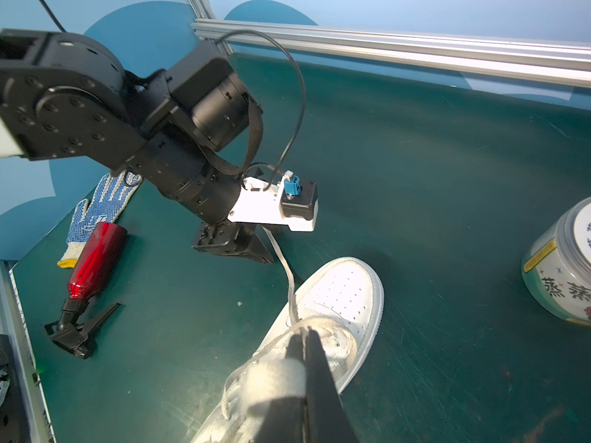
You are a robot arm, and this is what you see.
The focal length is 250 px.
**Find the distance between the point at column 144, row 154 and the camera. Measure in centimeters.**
It's roughly 20.3 cm from the lens.

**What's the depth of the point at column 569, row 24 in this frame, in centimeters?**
Approximately 27.3 cm.

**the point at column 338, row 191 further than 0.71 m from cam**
no

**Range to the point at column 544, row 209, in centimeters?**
It's about 28.1 cm away.

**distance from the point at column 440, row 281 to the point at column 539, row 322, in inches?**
I'd say 3.4 in.

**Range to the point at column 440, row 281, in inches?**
Roughly 11.1 in.

